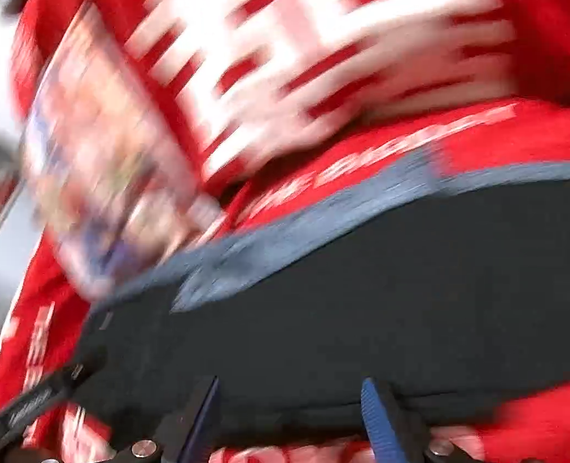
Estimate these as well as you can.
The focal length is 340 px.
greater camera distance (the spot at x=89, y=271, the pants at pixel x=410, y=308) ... the spot at x=89, y=271
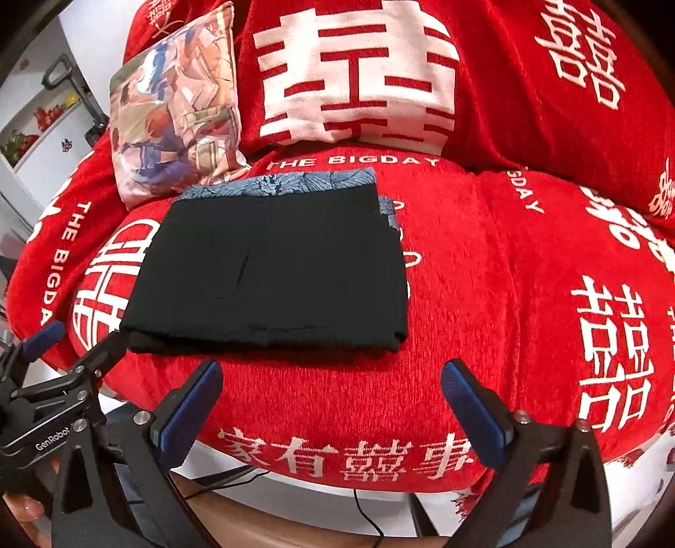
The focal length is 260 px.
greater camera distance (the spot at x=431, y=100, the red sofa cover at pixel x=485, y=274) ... the spot at x=431, y=100
